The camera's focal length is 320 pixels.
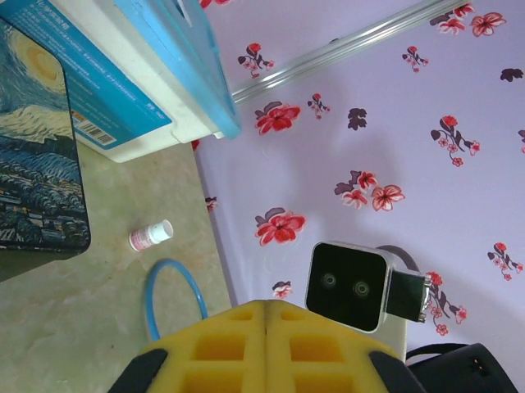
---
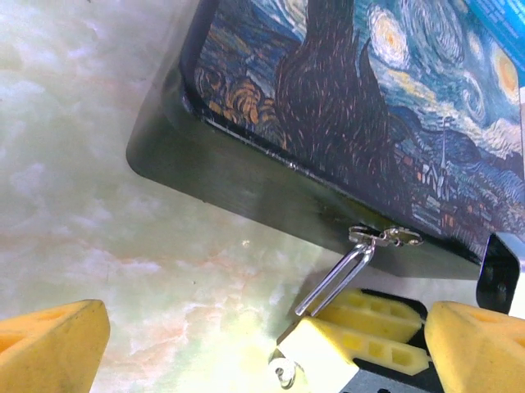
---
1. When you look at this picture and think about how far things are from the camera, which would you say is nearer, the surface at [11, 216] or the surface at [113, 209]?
the surface at [11, 216]
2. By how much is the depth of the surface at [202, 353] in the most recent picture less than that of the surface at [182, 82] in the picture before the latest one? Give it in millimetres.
151 millimeters
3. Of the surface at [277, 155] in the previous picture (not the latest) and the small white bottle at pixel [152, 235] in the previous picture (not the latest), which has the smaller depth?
the small white bottle at pixel [152, 235] in the previous picture (not the latest)
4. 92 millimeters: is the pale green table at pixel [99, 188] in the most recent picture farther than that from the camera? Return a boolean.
true
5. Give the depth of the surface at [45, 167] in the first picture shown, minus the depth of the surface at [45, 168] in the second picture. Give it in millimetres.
76 millimeters
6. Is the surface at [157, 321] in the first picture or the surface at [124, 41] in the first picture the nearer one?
the surface at [124, 41] in the first picture
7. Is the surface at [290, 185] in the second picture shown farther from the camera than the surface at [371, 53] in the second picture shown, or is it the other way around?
the surface at [371, 53] in the second picture shown
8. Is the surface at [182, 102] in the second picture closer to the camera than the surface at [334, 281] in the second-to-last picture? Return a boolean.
true
